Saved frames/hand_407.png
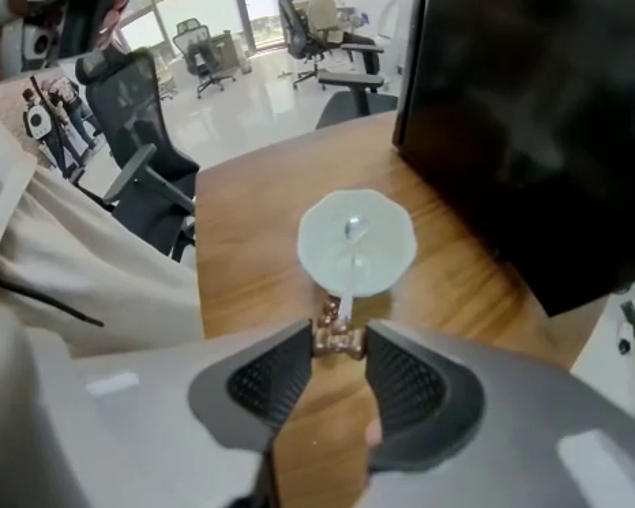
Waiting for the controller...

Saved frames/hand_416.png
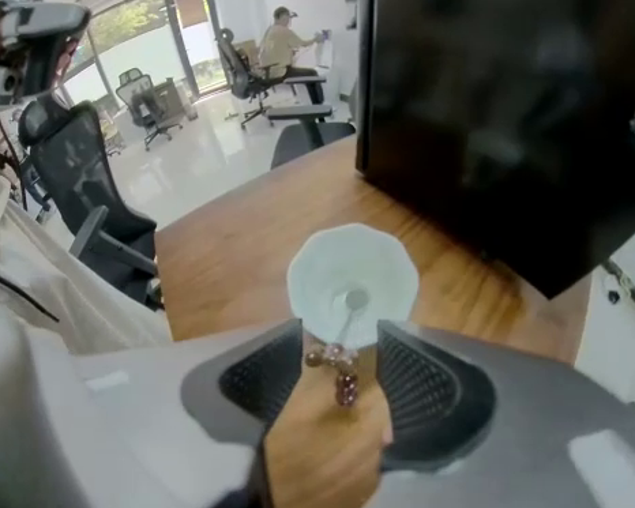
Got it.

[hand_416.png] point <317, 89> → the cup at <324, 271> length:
1245 millimetres.
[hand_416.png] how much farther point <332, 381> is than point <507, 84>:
102 millimetres.
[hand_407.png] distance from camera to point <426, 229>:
261 millimetres.
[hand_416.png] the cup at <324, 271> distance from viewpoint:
190 millimetres.
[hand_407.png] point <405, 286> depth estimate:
235 millimetres.
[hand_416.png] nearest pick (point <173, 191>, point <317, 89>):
Point <317, 89>.
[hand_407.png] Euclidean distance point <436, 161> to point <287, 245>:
247 millimetres.
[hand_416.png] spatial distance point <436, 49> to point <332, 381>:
349 millimetres.
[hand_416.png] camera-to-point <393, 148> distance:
253 millimetres.
